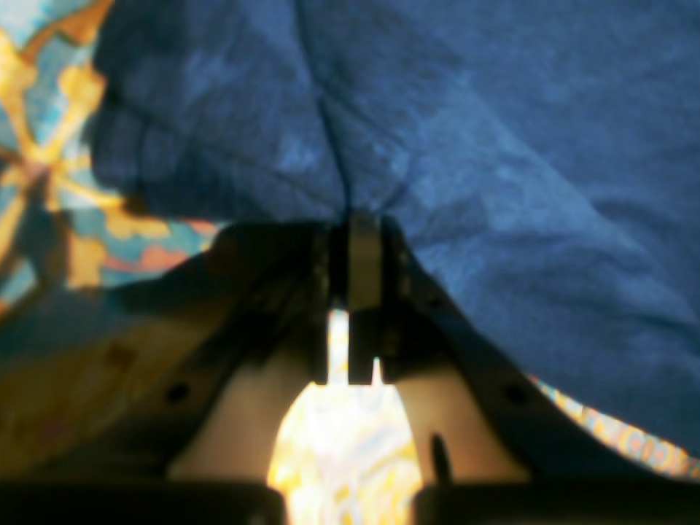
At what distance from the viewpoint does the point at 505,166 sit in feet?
0.491

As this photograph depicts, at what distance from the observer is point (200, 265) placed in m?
0.111

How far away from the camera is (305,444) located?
5.56 inches

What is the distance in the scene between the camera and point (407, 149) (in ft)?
0.422

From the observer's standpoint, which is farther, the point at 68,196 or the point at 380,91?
the point at 380,91

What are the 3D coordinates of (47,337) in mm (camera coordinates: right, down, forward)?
(-76, 19, 99)

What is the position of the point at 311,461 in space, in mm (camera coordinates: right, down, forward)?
(-14, 73, 144)

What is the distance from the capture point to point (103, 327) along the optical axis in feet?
0.342

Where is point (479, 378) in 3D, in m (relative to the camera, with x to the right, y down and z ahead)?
(0.022, 0.019, 0.065)

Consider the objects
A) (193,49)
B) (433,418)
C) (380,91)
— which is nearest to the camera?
(433,418)

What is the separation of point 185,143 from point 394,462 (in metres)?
0.141

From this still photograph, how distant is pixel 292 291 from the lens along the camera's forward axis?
0.089m

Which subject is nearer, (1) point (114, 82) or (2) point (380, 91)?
(1) point (114, 82)

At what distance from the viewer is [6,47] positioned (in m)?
0.089

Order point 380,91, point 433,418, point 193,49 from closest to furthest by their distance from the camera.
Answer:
point 433,418 → point 193,49 → point 380,91

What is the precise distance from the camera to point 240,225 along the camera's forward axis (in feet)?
0.358

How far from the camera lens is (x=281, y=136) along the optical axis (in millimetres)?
110

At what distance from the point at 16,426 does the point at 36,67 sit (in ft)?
0.285

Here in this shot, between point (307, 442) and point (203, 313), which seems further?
point (307, 442)

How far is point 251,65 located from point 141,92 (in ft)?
0.093

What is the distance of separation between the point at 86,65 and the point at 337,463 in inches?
5.77

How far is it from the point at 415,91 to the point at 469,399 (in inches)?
4.00
